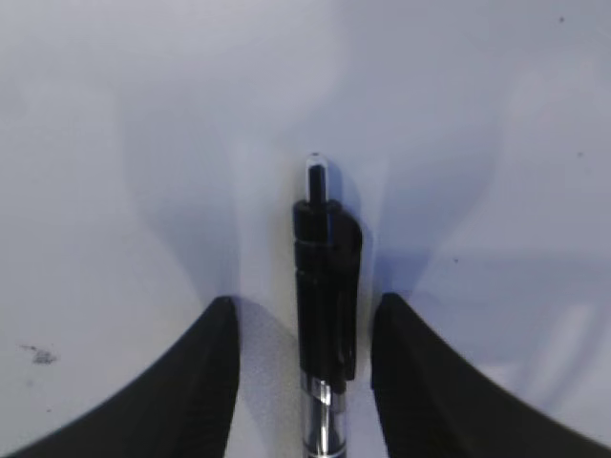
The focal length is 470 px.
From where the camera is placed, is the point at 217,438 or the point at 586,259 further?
the point at 586,259

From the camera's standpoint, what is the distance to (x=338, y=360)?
0.115 metres

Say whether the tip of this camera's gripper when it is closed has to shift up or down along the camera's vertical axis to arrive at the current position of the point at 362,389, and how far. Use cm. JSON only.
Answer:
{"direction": "down", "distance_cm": 2.3}

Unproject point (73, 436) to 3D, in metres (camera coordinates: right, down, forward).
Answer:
(-0.031, 0.030, 0.064)

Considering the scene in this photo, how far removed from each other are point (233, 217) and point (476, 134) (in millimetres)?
61

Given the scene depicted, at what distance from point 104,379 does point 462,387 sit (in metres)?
0.093

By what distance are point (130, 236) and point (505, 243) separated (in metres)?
0.092

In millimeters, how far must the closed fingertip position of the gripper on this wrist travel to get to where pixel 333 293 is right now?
15

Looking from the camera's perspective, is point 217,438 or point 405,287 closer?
point 217,438

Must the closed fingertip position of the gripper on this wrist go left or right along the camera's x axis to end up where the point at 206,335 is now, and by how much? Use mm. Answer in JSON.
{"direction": "left", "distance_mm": 19}

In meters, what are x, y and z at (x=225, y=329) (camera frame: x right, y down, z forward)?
(-0.017, 0.025, 0.100)

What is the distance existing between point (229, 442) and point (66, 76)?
0.102m

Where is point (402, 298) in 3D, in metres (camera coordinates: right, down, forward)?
(0.024, 0.023, 0.121)

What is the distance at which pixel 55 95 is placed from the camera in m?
0.104

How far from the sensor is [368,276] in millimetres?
119

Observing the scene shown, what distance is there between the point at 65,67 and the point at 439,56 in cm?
8.2

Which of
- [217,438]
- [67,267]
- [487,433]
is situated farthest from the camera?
[67,267]

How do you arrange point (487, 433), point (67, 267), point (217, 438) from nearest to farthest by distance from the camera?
point (487, 433) < point (217, 438) < point (67, 267)

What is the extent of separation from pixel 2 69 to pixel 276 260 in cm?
7.4

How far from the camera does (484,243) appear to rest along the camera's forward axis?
0.386ft

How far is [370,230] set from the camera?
11.5 centimetres

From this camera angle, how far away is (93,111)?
10.5 centimetres

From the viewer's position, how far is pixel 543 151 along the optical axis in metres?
0.112

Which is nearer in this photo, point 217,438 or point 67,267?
point 217,438

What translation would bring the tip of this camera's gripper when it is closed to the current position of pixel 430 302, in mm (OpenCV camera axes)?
(33, -2, 0)

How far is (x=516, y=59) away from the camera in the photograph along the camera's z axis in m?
0.106

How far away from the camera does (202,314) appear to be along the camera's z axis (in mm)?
104
